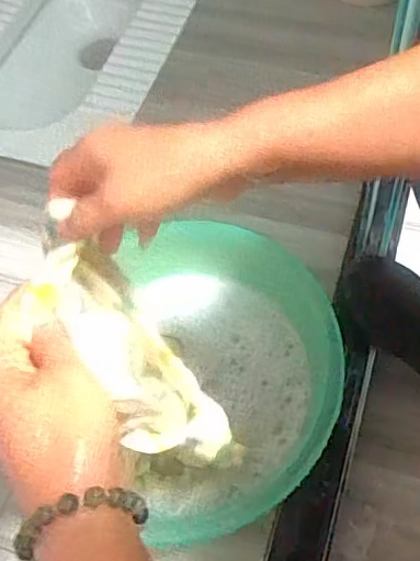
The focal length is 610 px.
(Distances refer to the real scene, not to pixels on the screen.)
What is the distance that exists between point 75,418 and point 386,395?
52.7 cm

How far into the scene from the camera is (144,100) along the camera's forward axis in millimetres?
1024

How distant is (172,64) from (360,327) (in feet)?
2.023

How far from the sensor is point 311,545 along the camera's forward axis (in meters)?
0.685

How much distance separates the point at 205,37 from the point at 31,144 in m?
0.359

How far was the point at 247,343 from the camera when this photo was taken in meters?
0.737

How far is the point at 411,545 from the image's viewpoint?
0.671 meters

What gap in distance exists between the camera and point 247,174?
33.3 centimetres

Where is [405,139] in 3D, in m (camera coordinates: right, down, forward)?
(0.103, -0.074, 0.309)

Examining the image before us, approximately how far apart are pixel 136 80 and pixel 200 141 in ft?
2.637

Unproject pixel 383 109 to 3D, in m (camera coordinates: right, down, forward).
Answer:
(0.091, -0.089, 0.305)

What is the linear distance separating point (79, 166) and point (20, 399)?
0.147 m

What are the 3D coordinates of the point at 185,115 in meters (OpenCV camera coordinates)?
(-0.037, -0.282, 1.041)

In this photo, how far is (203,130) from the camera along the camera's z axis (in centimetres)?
33.7

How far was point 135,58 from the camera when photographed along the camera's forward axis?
1.091 meters

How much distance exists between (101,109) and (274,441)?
0.645 meters

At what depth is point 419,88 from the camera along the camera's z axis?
30.1 centimetres

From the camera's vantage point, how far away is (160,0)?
1.139 metres

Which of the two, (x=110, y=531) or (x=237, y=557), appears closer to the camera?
(x=110, y=531)
